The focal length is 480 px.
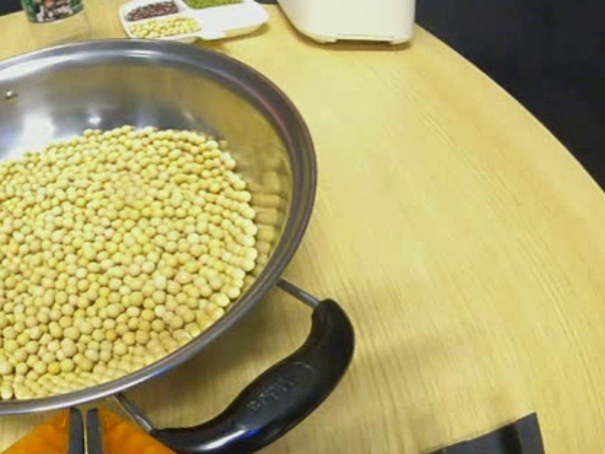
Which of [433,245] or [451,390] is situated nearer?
[451,390]

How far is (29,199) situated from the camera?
24.2 centimetres

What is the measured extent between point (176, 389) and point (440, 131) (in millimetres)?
273

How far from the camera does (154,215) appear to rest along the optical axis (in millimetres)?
243

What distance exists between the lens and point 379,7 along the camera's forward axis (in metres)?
0.399

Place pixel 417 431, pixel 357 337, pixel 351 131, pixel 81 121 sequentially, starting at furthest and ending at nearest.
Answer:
pixel 351 131 > pixel 81 121 > pixel 357 337 > pixel 417 431

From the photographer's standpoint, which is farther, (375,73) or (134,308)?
(375,73)

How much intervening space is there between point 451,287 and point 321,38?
0.982ft

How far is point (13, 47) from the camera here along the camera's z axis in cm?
46.1

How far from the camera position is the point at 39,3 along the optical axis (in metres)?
0.335

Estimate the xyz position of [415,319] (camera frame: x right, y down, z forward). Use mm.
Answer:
(60, 49, 224)

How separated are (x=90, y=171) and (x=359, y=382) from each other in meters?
0.207

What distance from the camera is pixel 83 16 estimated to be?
378 mm

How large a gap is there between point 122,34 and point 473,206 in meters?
0.417

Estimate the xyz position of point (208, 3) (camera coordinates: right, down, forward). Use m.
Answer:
(-0.086, -0.300, 0.493)

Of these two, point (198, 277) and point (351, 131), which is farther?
point (351, 131)

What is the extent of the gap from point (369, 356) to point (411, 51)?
359 mm

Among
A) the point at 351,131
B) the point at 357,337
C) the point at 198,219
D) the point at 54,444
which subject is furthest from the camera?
the point at 351,131

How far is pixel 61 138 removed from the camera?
282mm

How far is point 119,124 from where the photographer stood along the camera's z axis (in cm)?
29.2

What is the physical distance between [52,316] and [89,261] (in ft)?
0.130

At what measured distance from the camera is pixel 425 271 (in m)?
0.245

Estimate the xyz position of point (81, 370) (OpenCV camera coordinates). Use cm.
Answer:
(-9.1, 7.3, 17.7)
